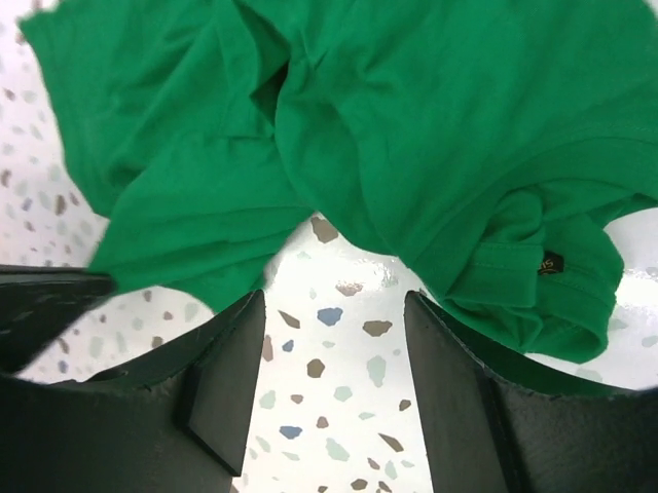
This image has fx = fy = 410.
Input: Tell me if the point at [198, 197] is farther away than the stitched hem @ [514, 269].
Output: yes
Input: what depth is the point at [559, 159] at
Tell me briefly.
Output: Approximately 0.160 m.
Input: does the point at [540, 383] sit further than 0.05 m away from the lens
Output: yes
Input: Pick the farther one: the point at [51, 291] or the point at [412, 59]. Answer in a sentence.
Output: I'd go with the point at [51, 291].
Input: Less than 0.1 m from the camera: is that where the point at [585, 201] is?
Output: no
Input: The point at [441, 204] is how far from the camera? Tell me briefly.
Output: Looks like 0.156 m.
